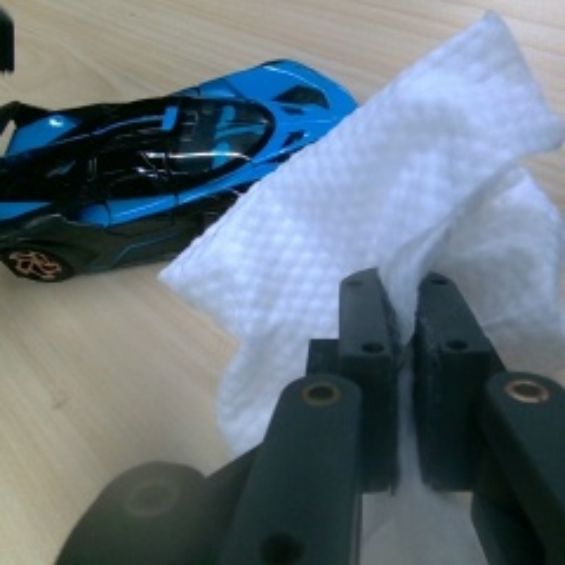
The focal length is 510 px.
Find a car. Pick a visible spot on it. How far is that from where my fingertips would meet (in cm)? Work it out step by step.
Where the fingertips would meet: at (388, 311), depth ~ 11.2 cm
Car: at (114, 177), depth ~ 16.5 cm
Forward = object depth - fingertip depth = 16.5 - 11.2 = 5.3 cm
Right of the fingertips ~ -8.4 cm
Down from the fingertips ~ -4.0 cm
Total distance = sqrt(forward**2 + right**2 + down**2) = sqrt(5.3**2 + (-8.4)**2 + (-4.0)**2) = 10.7 cm
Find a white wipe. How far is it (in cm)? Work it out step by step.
Position in the image: (408, 196)
Opposite edges: (214, 317), (535, 187)
Span in pixels = sqrt((535 - 214)**2 + (317 - 187)**2) = 346 px
Real span ~ 6.7 cm
Depth = focal length * real span / span in pixels = 510 * 6.7 / 346 = 9.9 cm
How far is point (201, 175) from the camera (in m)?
0.16
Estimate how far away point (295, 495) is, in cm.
5.1
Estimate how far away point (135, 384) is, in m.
0.15
